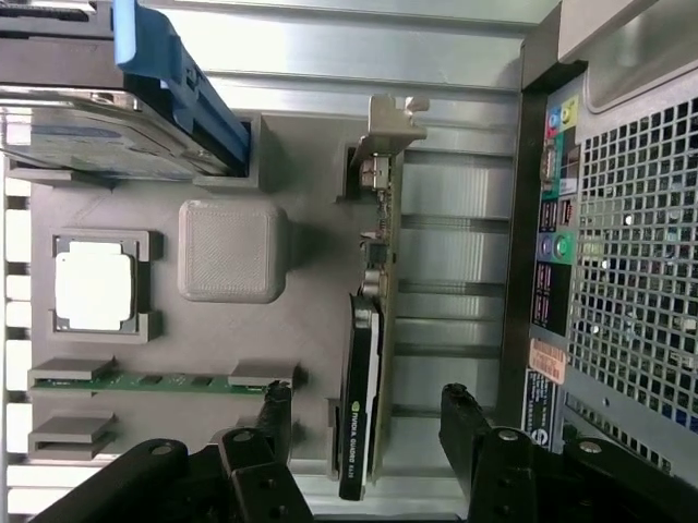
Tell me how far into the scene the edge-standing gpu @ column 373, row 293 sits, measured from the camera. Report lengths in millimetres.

190 millimetres

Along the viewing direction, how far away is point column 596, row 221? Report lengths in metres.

0.195 metres

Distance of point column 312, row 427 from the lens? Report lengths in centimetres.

26.4 centimetres

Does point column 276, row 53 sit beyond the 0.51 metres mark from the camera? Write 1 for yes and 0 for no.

0

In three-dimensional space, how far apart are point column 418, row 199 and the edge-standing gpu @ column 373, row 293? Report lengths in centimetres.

9.5 centimetres

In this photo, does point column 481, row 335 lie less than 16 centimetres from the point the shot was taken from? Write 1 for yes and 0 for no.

0

